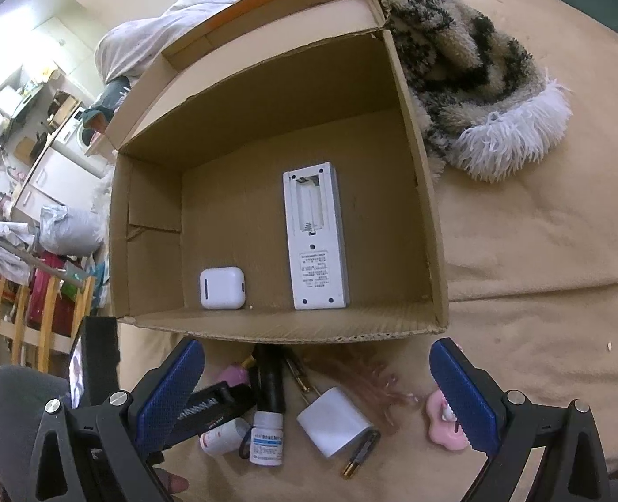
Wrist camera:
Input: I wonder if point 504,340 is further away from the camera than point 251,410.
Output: no
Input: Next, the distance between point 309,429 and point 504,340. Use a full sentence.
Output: The segment joining point 309,429 and point 504,340 has a length of 15.4 cm.
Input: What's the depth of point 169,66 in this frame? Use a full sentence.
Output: Point 169,66 appears at a camera distance of 28.5 cm.
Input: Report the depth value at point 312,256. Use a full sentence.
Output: Point 312,256 sits 21.5 cm from the camera.
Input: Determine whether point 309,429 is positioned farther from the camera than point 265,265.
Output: no
